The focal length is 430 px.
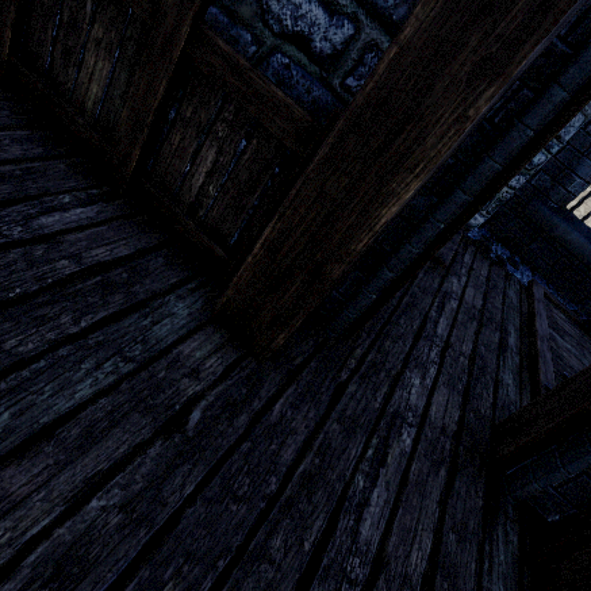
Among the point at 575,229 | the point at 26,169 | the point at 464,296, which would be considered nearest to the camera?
the point at 26,169

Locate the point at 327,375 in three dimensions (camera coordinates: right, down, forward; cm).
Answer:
(19, 44, 239)

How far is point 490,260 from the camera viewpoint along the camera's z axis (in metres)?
5.75

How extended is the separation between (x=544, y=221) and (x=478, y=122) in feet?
17.7

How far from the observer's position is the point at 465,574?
6.53 ft

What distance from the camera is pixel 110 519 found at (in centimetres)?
138

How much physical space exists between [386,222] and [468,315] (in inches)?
109

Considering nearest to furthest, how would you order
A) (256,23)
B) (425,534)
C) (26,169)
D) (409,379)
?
(256,23)
(425,534)
(26,169)
(409,379)

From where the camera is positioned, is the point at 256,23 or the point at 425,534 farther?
the point at 425,534

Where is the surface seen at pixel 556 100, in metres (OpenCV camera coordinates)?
(1.01, -0.75, 1.63)

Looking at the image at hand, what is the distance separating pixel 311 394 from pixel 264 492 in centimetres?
61

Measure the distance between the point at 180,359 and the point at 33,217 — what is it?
957mm

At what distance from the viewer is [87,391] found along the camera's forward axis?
1612 mm

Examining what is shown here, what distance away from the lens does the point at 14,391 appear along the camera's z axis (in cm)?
148

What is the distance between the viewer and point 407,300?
3561 millimetres

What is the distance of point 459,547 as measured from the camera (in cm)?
208

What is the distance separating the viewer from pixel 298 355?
238 centimetres

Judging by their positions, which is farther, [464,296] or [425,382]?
[464,296]

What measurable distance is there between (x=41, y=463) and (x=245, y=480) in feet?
2.34

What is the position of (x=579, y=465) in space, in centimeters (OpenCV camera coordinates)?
(139, 83, 210)

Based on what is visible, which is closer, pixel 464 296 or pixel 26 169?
pixel 26 169

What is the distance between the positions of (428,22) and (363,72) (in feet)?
1.35

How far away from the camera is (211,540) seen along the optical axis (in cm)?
150
